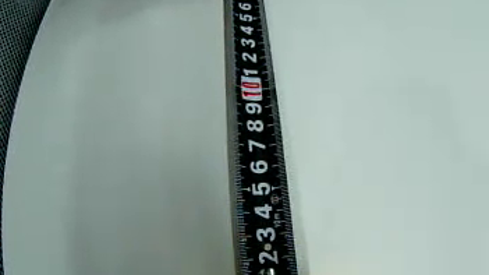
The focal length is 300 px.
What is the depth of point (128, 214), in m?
0.136
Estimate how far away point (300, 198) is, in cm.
13.7
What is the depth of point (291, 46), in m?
0.165
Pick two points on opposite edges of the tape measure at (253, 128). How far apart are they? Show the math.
Actual span ≈ 2.2 cm
Opposite edges: (229, 131), (279, 125)
Apparent span = √((279 − 229)² + (131 − 125)²) = 50 px
